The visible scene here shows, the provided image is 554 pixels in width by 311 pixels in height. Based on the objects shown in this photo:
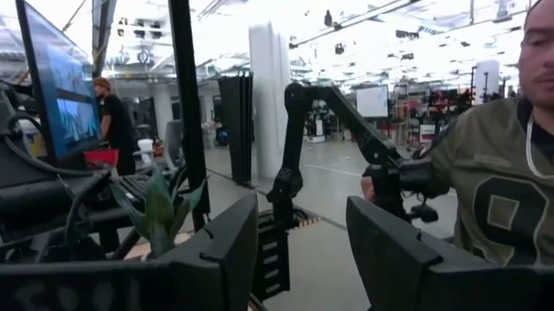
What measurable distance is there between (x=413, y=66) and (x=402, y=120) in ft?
3.19

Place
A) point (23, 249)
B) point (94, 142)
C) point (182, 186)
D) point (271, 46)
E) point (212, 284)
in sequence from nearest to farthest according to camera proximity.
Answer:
point (212, 284) → point (23, 249) → point (182, 186) → point (94, 142) → point (271, 46)

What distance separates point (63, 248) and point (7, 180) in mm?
105

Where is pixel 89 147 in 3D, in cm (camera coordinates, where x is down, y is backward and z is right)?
(-3.7, -104.1, -71.2)

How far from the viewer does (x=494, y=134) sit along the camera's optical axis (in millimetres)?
514

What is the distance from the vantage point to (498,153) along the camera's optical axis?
19.69 inches

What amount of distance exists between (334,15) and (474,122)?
4.42m

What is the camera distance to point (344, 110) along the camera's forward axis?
25.75 inches

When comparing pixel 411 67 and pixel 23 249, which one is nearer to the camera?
pixel 23 249

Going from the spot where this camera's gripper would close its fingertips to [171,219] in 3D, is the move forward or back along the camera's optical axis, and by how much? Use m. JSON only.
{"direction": "forward", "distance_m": 0.398}

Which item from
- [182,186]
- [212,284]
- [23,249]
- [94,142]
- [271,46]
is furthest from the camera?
[271,46]

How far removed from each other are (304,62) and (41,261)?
4873mm

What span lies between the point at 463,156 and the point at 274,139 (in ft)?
10.96

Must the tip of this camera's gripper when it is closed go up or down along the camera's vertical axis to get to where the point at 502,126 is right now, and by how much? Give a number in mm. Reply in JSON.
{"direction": "up", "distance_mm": 75}

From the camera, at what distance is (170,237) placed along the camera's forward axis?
51.0cm

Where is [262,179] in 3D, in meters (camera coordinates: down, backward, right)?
(0.312, -3.985, -0.237)

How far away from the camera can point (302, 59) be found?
4790mm

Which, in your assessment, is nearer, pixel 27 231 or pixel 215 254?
pixel 215 254

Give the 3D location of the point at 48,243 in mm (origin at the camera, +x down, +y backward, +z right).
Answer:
(97, -313, -261)

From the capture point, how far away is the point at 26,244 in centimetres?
30.1

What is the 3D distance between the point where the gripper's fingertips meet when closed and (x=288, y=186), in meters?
0.63

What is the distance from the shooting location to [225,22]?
4197 mm

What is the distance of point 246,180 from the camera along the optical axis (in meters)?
3.87

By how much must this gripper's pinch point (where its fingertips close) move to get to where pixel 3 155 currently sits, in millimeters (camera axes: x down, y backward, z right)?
(-22, -233, -350)

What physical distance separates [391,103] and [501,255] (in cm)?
415.2

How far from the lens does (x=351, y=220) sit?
0.10 meters

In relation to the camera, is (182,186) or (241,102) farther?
(241,102)
